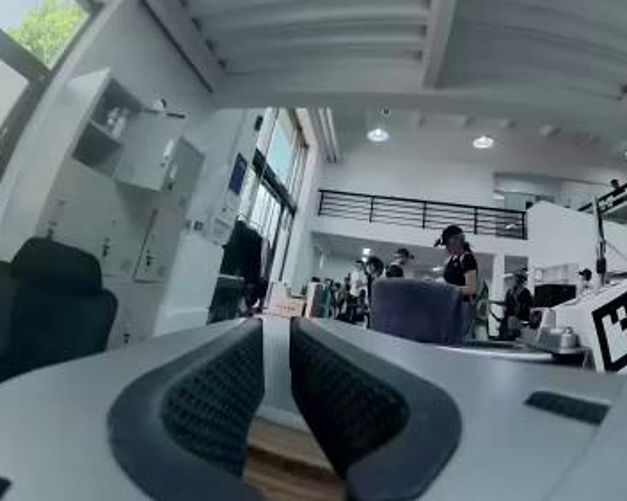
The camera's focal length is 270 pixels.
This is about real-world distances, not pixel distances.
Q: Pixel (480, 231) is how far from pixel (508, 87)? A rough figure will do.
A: about 5.3 meters
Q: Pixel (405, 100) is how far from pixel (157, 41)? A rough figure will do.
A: about 2.1 meters
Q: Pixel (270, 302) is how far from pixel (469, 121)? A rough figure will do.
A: about 6.4 meters
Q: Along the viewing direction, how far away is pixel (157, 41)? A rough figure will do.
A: about 1.4 meters
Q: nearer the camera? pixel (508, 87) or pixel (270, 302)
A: pixel (508, 87)
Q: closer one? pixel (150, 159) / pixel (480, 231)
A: pixel (150, 159)
